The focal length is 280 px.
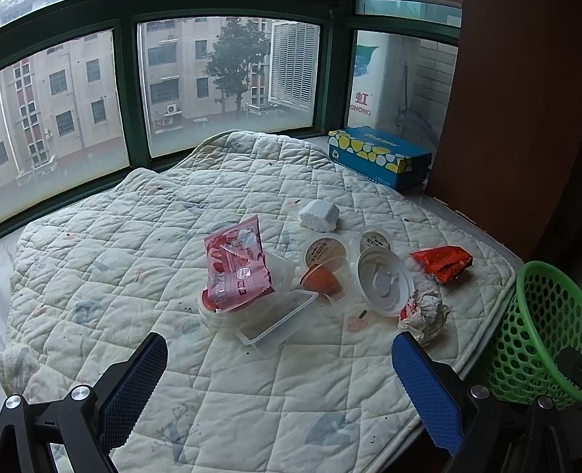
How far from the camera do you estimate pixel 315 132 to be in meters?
0.914

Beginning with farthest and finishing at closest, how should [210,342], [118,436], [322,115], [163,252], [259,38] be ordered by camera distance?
[322,115] → [259,38] → [163,252] → [210,342] → [118,436]

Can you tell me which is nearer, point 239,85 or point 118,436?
point 118,436

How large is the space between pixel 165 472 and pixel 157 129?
0.716 meters

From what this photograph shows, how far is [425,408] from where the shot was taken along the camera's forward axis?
0.073m

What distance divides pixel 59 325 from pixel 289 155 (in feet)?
2.014

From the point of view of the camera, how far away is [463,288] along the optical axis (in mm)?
356

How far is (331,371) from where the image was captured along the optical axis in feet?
0.858

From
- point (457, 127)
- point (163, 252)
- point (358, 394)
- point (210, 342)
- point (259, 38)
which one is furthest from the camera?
point (259, 38)

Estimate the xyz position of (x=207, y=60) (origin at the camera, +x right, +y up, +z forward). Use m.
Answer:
(-0.211, 0.467, 0.598)

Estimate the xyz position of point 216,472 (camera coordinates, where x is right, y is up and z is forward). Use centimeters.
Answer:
(-6.2, -20.3, 16.8)

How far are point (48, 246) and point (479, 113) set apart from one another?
88.4 cm

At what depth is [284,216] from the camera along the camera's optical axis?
0.485 m

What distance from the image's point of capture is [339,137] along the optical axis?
2.148 feet

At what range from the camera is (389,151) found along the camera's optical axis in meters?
0.575

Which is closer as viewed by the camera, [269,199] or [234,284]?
[234,284]

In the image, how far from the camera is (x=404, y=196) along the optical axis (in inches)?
22.54

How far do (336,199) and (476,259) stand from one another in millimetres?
293

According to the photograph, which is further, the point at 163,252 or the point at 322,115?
the point at 322,115

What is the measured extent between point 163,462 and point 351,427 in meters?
0.180

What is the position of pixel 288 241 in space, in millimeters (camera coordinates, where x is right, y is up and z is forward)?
(-3, -7, 428)

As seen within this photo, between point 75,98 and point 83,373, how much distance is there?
597mm

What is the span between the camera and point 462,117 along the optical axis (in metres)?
0.460
